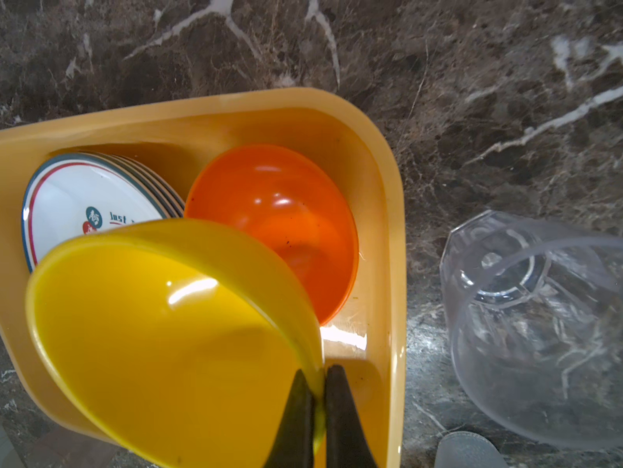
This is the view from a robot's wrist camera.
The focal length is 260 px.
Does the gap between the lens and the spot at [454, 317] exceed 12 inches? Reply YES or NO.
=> NO
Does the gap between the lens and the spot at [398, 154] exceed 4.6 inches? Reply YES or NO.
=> YES
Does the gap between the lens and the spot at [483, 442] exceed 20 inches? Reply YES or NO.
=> NO
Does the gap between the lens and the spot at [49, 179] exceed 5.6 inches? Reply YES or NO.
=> YES
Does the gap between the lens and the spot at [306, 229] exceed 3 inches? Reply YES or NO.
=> YES
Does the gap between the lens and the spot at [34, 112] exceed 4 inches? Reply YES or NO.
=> YES
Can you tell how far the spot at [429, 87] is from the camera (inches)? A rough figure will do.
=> 6 inches
